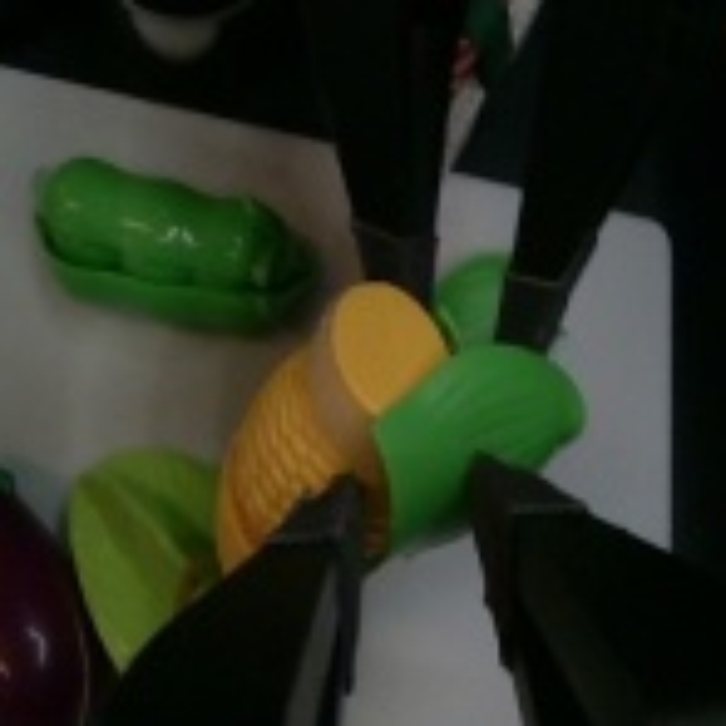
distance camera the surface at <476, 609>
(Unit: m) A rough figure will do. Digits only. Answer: 0.24
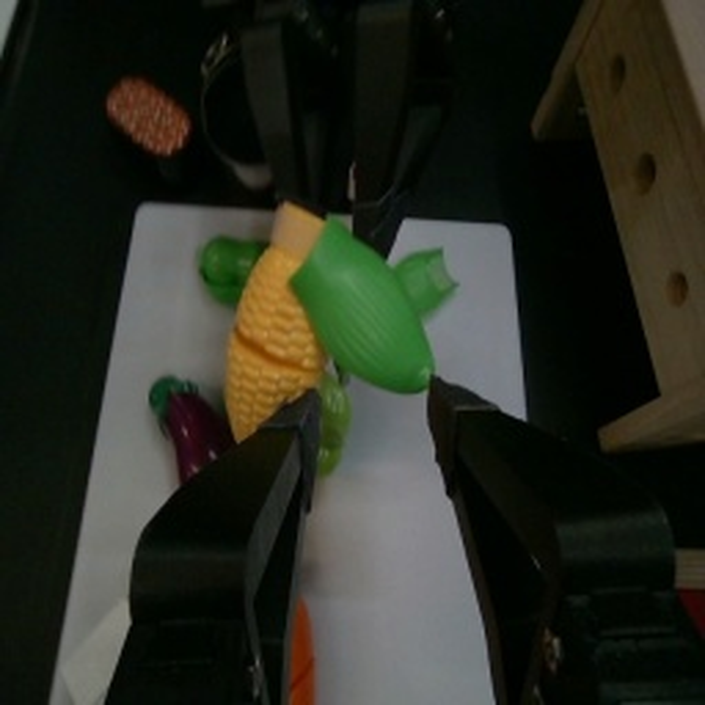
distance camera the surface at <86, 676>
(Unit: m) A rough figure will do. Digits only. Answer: 0.21
